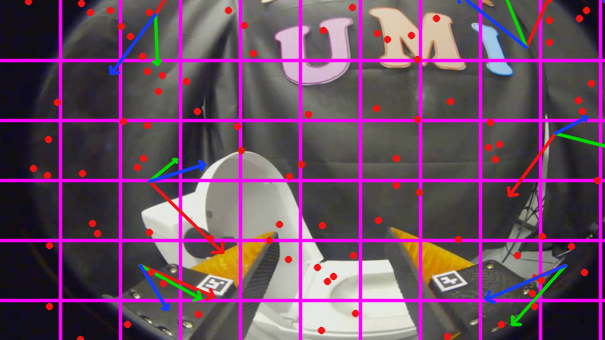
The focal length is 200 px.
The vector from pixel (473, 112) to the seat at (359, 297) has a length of 82 centimetres.
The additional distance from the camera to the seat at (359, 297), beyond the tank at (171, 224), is 21 centimetres.
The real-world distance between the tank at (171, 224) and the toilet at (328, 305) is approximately 40 centimetres.
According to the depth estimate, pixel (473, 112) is 52 centimetres from the camera.
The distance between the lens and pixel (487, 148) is 52 centimetres.
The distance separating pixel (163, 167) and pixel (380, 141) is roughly 77 centimetres.
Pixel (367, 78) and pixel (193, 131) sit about 69 centimetres from each other.
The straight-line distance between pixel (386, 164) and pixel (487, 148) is 42 centimetres.
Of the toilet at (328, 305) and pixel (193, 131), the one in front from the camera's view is the toilet at (328, 305).
